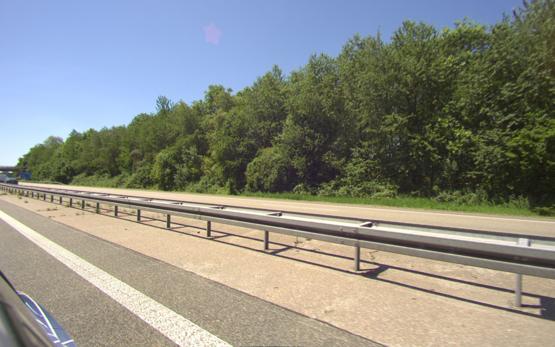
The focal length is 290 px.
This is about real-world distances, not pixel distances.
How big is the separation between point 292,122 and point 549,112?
71.3 ft

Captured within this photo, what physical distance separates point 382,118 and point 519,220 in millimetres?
15094

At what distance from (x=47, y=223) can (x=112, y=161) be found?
253 feet

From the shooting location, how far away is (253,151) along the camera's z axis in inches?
1494

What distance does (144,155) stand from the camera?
64.0 m

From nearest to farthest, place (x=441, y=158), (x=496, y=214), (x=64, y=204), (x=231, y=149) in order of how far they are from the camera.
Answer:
(x=64, y=204) < (x=496, y=214) < (x=441, y=158) < (x=231, y=149)

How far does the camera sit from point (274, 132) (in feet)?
128

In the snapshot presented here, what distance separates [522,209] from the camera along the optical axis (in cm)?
1944

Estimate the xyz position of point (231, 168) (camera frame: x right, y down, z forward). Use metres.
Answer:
(-5.44, -0.56, 37.94)

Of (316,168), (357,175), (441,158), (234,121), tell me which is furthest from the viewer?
(234,121)

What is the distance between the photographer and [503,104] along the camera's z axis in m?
22.1

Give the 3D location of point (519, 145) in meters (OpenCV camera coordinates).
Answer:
(16.89, -1.77, 19.77)

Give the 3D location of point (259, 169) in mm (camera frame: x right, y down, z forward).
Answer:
(-1614, -347, 34525)

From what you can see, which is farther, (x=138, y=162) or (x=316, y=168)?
(x=138, y=162)

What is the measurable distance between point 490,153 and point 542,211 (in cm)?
545

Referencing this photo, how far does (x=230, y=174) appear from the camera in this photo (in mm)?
39219

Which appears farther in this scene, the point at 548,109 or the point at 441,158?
the point at 441,158

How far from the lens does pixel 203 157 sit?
1950 inches

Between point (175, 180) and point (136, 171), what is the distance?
15104mm

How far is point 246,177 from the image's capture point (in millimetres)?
36657

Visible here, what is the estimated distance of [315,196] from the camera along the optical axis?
1151 inches

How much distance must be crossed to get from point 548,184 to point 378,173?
12.6 m

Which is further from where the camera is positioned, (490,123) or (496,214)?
(490,123)
